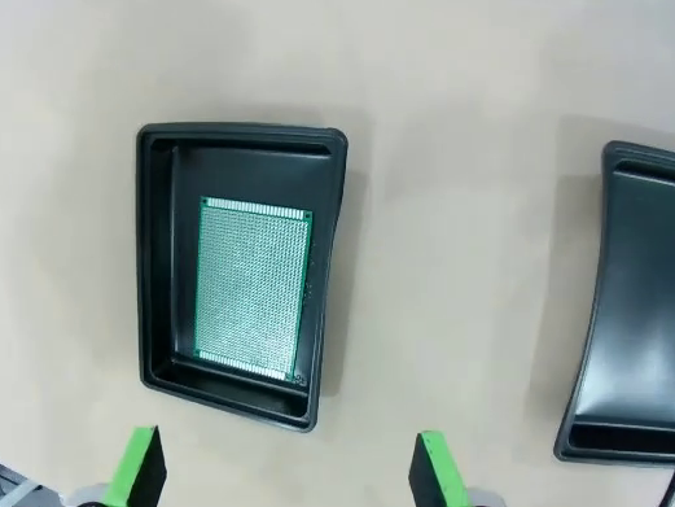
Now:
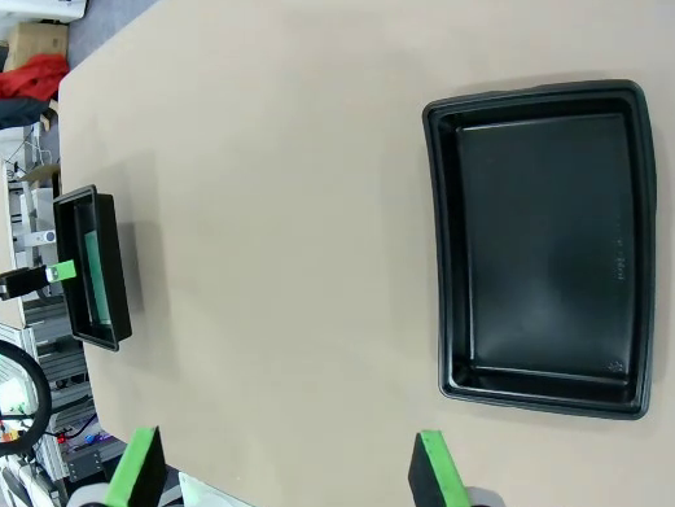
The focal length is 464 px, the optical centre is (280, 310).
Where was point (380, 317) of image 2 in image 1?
[472, 365]
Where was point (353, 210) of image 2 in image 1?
[459, 235]
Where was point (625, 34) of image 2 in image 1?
out of view
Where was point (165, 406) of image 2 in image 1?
[101, 447]
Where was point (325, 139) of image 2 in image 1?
[431, 134]
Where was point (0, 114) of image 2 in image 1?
out of view
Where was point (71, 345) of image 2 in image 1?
out of view
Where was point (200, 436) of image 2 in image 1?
hidden
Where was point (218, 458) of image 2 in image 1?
out of view
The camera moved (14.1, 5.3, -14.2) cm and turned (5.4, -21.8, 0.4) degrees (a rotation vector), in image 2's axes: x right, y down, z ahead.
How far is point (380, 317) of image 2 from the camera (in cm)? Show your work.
In image 1: (472, 365)
Lens distortion: too large to triangulate
Depth ≈ 35.0 cm
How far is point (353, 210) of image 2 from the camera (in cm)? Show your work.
In image 1: (459, 235)
Lens distortion: too large to triangulate
Depth ≈ 34.7 cm
